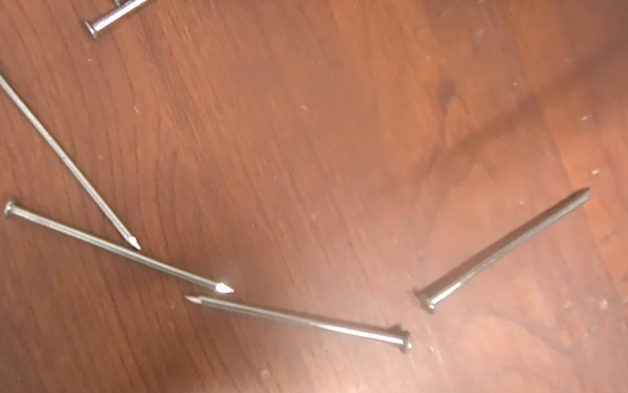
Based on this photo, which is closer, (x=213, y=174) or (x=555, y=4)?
(x=213, y=174)

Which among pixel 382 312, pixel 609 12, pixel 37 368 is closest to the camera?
pixel 37 368

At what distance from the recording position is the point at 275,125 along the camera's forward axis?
6.62 inches

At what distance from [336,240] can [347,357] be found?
3.7cm

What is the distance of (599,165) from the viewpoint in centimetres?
20.1

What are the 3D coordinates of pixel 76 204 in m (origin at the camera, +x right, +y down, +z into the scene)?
(-0.078, 0.003, 0.150)

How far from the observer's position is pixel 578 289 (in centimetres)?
19.8

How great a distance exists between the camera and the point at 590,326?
0.20 meters

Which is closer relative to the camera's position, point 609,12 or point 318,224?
point 318,224

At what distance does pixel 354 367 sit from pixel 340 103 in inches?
3.33

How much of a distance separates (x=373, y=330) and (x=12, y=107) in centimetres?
13.9

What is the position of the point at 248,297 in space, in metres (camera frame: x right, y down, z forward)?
(-0.023, 0.031, 0.165)

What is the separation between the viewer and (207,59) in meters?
0.16

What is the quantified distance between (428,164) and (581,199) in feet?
0.20

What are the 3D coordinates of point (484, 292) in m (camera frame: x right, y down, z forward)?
(0.058, 0.031, 0.188)

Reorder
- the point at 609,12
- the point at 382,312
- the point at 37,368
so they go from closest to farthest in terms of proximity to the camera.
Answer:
the point at 37,368 → the point at 382,312 → the point at 609,12

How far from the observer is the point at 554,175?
19.6cm

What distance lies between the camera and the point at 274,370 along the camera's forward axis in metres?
0.17

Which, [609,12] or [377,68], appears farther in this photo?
[609,12]

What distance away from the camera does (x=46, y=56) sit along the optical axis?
0.15m

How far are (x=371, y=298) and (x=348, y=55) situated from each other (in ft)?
0.26

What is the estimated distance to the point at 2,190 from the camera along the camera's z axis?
143mm

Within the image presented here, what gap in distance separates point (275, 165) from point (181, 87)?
0.04 meters
